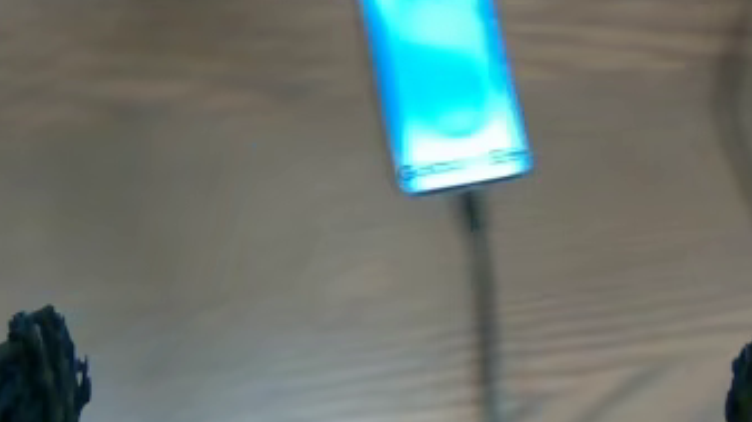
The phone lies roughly 32.5 centimetres from the fingertips.
